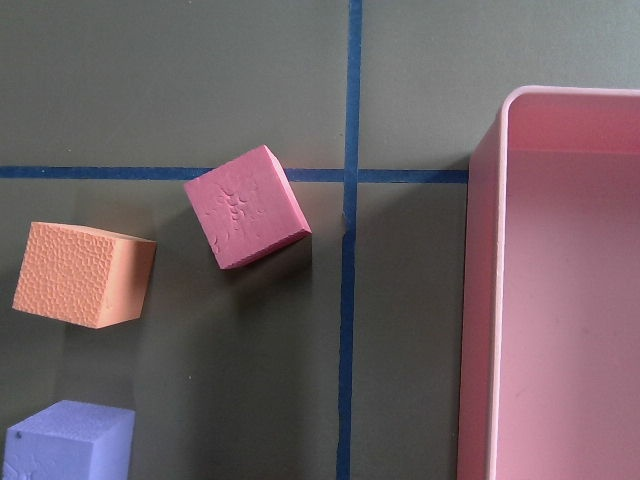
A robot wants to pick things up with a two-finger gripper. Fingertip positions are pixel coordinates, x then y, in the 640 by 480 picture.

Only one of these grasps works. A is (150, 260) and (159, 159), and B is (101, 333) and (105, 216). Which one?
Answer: B

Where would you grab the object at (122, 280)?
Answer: [[66, 327], [101, 214]]

